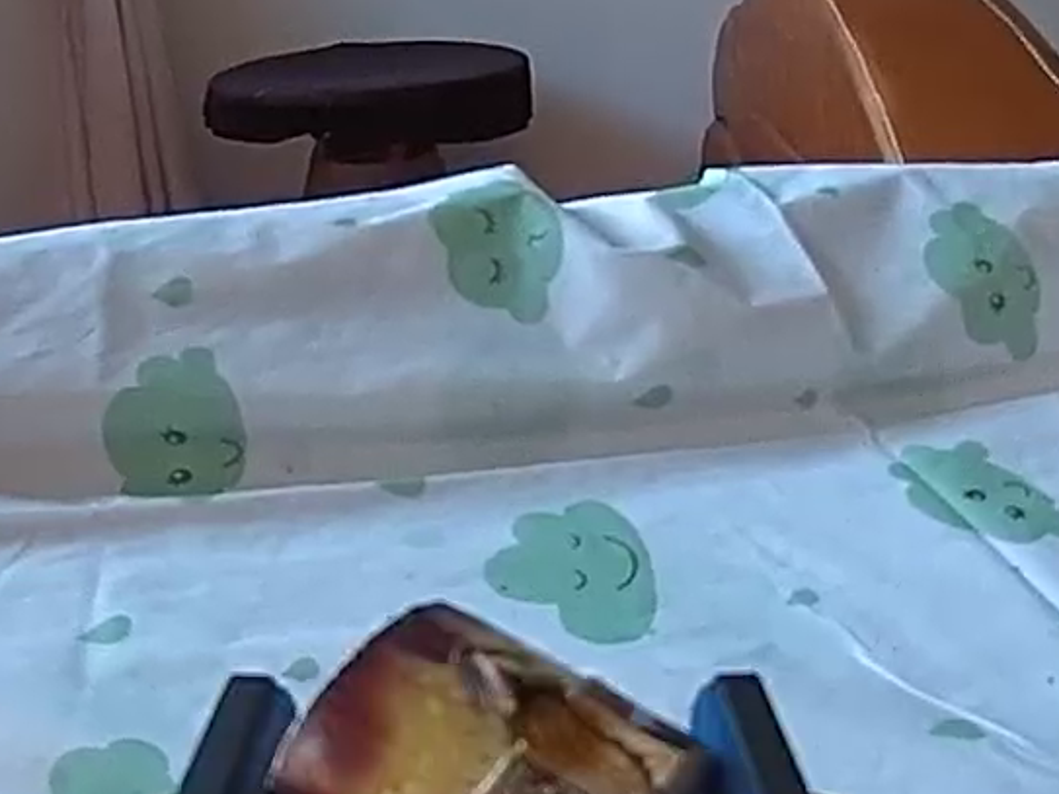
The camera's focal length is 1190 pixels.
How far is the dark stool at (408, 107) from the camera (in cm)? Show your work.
Real size ≈ 55.5 cm
Endpoints: (216, 134), (531, 91)
Apparent size = √((531 - 216)² + (134 - 91)²) = 318 px
Distance from the camera = focal length × real size / apparent size = 1190 × 55.5 / 318 = 207.7 cm
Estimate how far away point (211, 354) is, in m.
0.366
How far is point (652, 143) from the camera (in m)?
2.471
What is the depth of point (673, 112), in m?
2.439
